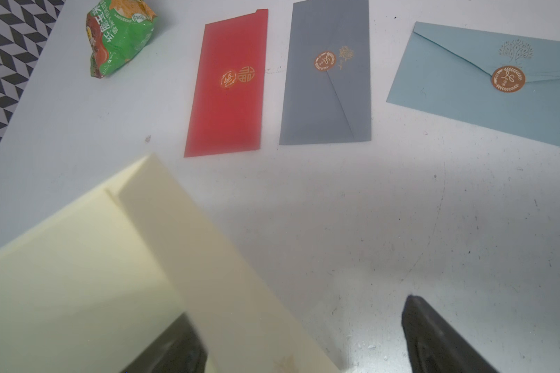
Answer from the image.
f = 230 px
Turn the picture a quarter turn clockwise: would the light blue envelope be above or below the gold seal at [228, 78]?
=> Below.
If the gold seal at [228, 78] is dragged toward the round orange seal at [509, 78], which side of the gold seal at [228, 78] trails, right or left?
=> Left.
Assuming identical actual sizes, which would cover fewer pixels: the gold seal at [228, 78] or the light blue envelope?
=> The gold seal.
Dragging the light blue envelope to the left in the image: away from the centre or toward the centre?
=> Toward the centre.
